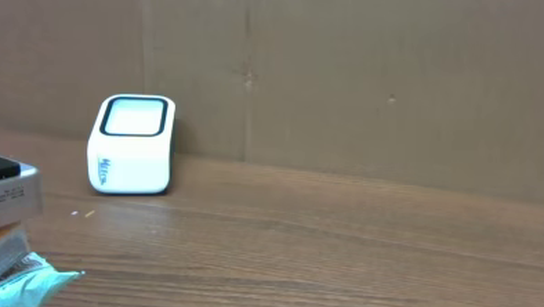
distance camera to pixel (483,245): 18.4 inches
pixel (17,109) camera range: 28.7 inches
depth reading for pixel (450,133): 22.7 inches
camera depth of pixel (173,73): 25.3 inches
pixel (526,183) camera range: 22.6 inches
pixel (358,234) depth (from camera): 18.9 inches
estimated depth of pixel (2,22): 26.8 inches
